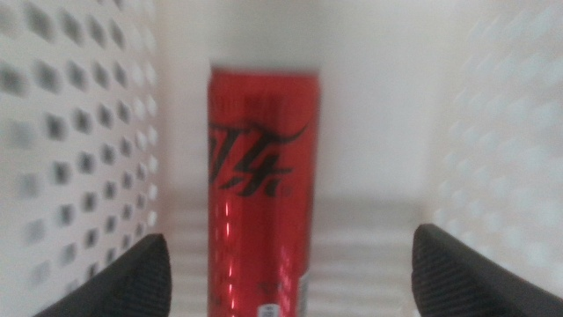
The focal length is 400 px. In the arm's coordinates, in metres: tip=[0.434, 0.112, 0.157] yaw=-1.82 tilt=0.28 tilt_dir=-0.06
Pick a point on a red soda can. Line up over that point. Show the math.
Red soda can: pixel (262, 189)
Spot straight below the gripper: (301, 209)
Offset right in the picture ~ -0.015 m
Offset up in the picture ~ 0.012 m
Picture right, in the arm's axes = (cos(yaw), sin(yaw)) = (cos(-1.82), sin(-1.82)) = (-0.247, -0.969)
Picture up, in the arm's axes = (-sin(yaw), cos(yaw)) = (0.969, -0.247)
Move = offset right * picture right + offset up * picture up = -0.015 * (-0.247, -0.969) + 0.012 * (0.969, -0.247) = (0.015, 0.012) m
Goal = tip + move = (0.434, 0.112) + (0.015, 0.012) = (0.449, 0.124) m
Distance to move = sqrt(0.015**2 + 0.012**2) = 0.019 m
Already lined up (within 0.02 m)? 0.019 < 0.02, so yes
